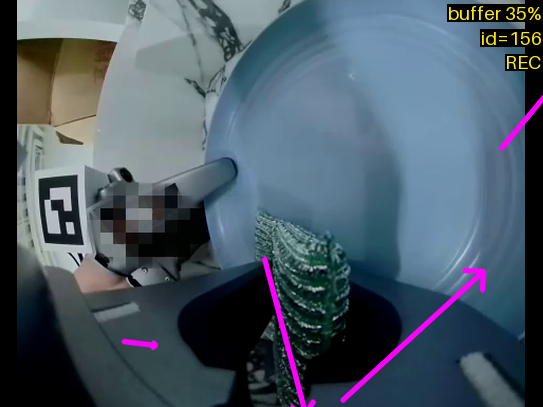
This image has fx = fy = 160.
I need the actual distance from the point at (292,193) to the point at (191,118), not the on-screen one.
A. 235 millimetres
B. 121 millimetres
A. 235 millimetres
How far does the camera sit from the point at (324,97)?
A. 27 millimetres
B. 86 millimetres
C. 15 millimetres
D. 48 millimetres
B. 86 millimetres
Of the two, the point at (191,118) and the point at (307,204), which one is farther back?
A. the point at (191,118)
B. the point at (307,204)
A. the point at (191,118)
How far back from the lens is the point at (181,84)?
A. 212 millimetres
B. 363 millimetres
A. 212 millimetres
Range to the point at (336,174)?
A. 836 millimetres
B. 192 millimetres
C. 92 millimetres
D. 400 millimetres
C. 92 millimetres
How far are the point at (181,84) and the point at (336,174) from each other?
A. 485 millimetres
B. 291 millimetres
B. 291 millimetres
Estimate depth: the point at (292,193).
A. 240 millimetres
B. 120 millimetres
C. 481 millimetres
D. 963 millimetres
B. 120 millimetres
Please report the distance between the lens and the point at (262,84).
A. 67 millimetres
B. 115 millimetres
B. 115 millimetres
